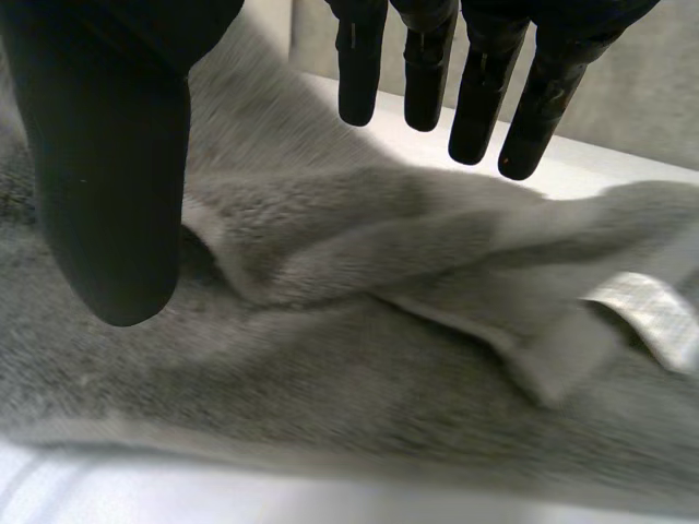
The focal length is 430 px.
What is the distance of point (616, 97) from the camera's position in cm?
54.1

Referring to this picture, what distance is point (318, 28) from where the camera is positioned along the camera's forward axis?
0.823 m

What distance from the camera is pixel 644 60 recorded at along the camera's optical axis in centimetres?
51.0

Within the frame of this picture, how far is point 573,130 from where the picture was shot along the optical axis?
22.99 inches

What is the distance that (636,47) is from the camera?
1.680 feet

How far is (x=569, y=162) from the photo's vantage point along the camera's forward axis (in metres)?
0.498

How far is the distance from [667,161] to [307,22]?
0.661m

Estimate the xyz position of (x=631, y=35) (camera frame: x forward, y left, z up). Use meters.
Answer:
(0.511, -0.343, 0.268)

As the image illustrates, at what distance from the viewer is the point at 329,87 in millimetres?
744

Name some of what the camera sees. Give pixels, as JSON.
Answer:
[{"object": "folded towel", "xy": [360, 360]}]

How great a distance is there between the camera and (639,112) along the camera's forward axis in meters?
0.529

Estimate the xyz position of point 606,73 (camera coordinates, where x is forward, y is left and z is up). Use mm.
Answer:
(539, -330, 234)
